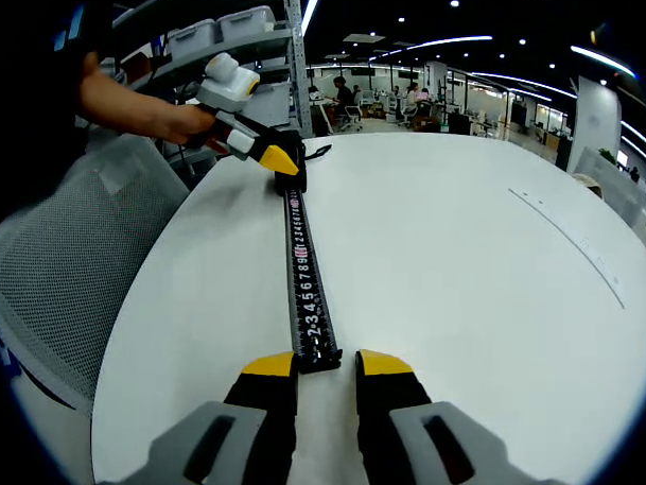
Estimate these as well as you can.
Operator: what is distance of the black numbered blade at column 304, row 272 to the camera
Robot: approx. 17.4cm
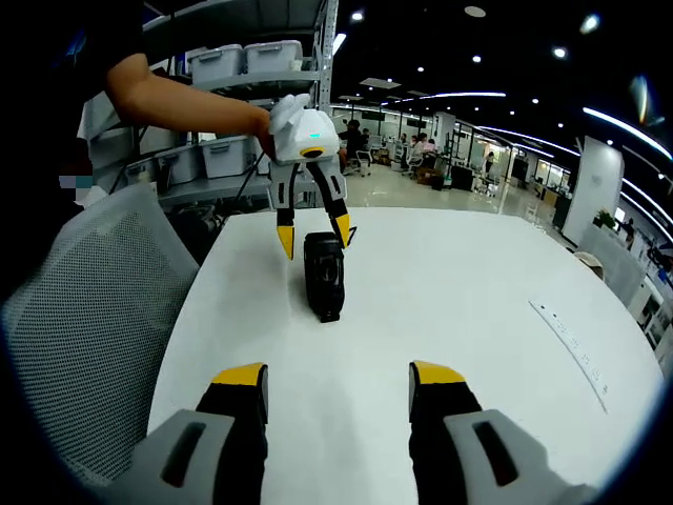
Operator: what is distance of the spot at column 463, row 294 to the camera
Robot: approx. 31.9cm
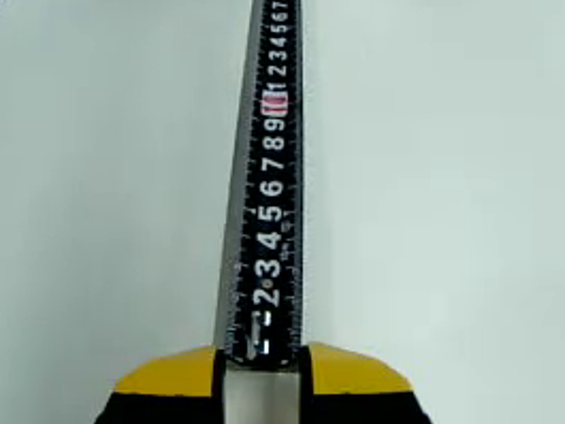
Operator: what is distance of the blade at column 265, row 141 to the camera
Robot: approx. 17.6cm
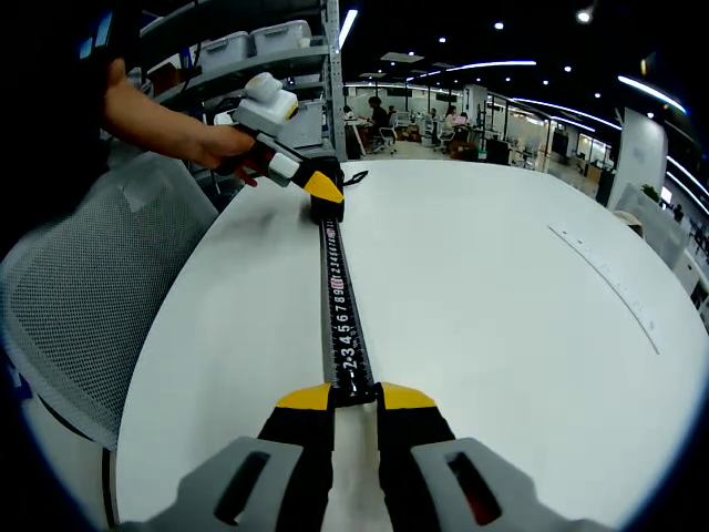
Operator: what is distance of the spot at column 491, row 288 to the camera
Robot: approx. 20.1cm
